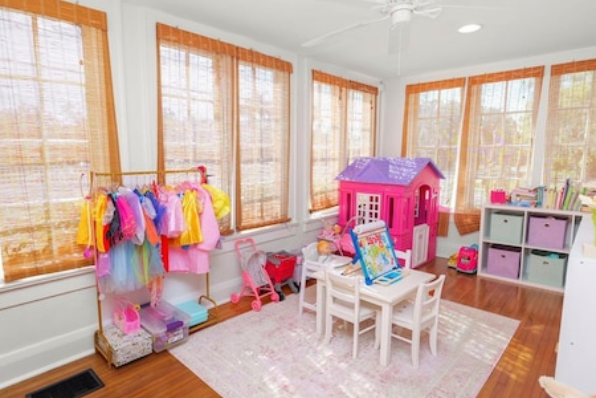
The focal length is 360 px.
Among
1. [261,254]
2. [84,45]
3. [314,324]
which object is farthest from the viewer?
[261,254]

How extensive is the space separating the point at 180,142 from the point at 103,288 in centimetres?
130

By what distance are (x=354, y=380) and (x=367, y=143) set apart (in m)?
3.59

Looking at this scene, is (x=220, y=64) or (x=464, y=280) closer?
(x=220, y=64)

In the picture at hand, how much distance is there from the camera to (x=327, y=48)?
3789mm

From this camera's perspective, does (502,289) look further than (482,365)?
Yes

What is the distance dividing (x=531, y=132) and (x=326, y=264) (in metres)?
3.09

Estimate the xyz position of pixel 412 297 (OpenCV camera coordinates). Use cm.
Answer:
(83, 72, 267)

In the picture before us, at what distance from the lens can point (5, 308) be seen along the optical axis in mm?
2136

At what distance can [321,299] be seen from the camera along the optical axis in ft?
9.23

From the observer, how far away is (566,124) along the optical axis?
4.09m

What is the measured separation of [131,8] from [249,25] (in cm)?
96

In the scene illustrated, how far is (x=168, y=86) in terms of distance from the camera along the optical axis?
287 cm

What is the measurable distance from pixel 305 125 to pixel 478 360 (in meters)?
2.82

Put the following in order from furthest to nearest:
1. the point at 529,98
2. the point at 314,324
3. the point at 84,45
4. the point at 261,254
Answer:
the point at 529,98, the point at 261,254, the point at 314,324, the point at 84,45

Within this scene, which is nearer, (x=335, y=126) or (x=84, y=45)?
(x=84, y=45)

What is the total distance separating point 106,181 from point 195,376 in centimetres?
151

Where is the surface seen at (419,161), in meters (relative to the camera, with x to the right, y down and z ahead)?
(1.38, -0.43, 4.25)

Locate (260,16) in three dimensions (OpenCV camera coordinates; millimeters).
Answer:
(-318, -1478, 2891)

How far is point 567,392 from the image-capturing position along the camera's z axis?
131 centimetres

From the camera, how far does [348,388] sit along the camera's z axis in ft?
7.36

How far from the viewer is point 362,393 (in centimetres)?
220

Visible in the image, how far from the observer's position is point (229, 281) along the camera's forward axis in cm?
353
